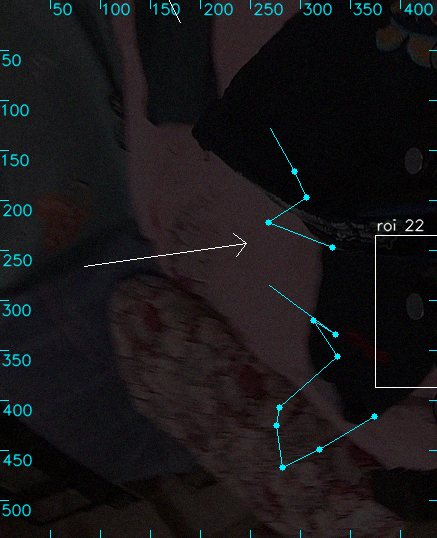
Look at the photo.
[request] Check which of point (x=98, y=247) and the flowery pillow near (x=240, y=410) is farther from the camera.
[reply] Point (x=98, y=247)
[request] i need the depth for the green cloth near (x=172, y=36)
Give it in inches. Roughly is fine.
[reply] Approximately 15 inches
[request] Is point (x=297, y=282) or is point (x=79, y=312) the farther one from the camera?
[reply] Point (x=79, y=312)
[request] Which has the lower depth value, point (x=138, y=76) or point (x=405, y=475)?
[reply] Point (x=405, y=475)
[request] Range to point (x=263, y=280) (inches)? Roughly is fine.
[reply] Approximately 20 inches
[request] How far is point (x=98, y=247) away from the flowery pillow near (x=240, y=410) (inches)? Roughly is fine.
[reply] Approximately 19 inches
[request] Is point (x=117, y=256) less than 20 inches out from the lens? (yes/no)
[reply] No
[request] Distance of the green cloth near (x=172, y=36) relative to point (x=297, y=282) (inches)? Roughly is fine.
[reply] Approximately 15 inches
